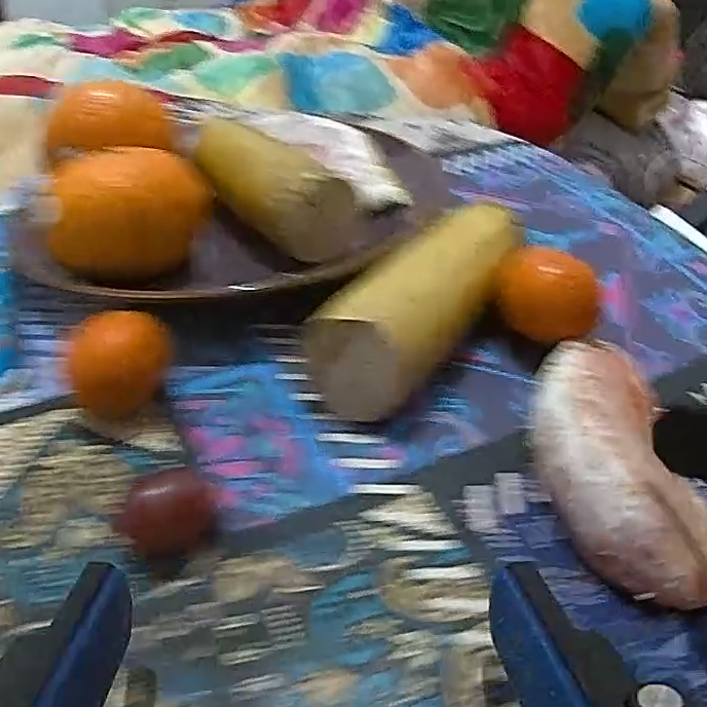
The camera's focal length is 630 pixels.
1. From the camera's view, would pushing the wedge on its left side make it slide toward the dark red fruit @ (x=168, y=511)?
no
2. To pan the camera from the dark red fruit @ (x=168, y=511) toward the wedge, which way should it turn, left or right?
right
